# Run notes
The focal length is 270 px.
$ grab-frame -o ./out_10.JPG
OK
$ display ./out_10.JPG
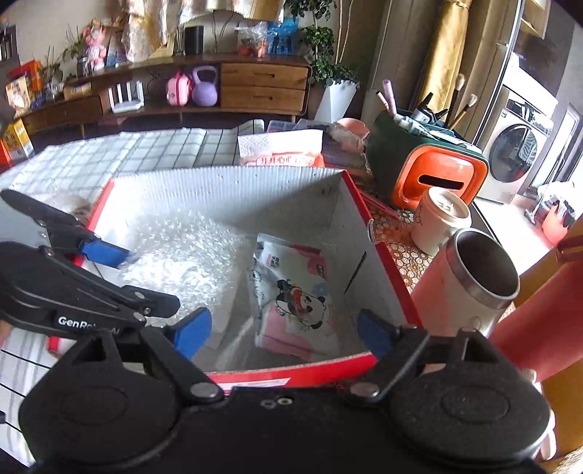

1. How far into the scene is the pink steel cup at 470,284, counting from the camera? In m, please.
Depth: 0.175m.
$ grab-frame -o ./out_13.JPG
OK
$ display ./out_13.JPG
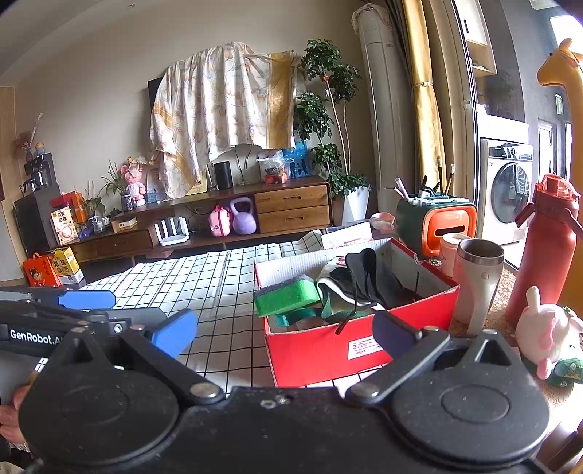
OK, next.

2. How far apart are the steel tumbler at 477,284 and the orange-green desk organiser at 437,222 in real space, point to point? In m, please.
roughly 0.262m
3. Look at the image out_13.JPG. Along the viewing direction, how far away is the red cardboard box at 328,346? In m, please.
Around 0.302m.
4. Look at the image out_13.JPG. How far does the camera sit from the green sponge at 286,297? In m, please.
Its depth is about 0.291m.
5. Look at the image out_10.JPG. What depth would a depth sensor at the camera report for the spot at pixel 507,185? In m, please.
Roughly 1.389m.
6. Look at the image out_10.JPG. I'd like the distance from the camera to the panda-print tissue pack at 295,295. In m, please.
Roughly 0.241m.
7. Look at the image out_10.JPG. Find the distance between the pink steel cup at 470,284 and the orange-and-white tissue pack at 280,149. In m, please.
approx 0.282m
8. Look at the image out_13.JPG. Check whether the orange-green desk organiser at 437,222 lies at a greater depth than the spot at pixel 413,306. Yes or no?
yes
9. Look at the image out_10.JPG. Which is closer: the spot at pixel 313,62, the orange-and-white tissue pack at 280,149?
The orange-and-white tissue pack at 280,149 is nearer the lens.
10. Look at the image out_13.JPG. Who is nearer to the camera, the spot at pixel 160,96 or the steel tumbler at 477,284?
The steel tumbler at 477,284, by the look of it.
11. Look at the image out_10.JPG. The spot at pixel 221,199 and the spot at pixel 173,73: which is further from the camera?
The spot at pixel 173,73 is further away.
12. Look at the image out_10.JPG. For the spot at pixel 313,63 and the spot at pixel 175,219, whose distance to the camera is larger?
I'd go with the spot at pixel 313,63.
